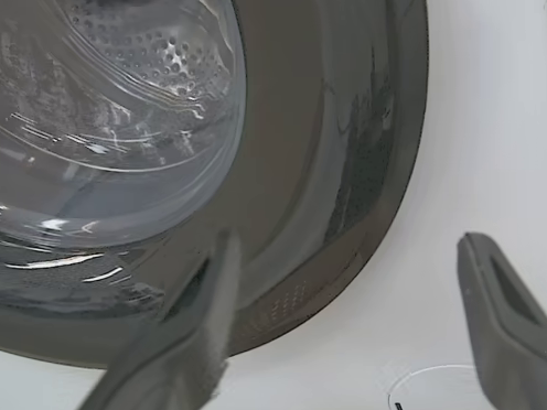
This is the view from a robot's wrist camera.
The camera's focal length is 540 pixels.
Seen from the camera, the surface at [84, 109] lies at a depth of 362 mm.
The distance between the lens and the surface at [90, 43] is 334 mm.
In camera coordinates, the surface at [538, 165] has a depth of 278 mm.
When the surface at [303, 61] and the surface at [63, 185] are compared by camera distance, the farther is the surface at [63, 185].
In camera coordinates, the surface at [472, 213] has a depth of 307 mm.
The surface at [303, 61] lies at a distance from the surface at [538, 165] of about 145 mm.
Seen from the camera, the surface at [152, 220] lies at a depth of 355 mm.
